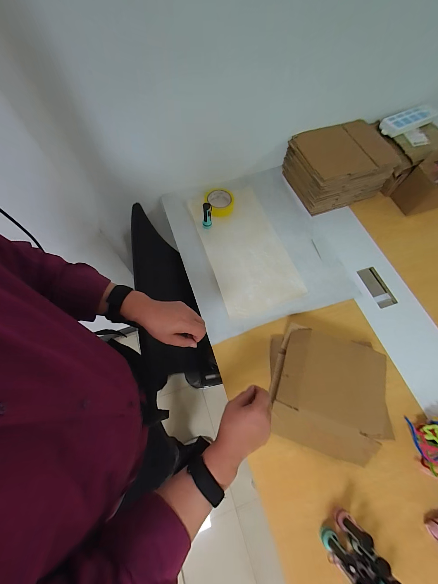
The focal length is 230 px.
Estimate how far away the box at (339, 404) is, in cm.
59.0
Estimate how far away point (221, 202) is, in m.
0.871
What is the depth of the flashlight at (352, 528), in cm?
48.8
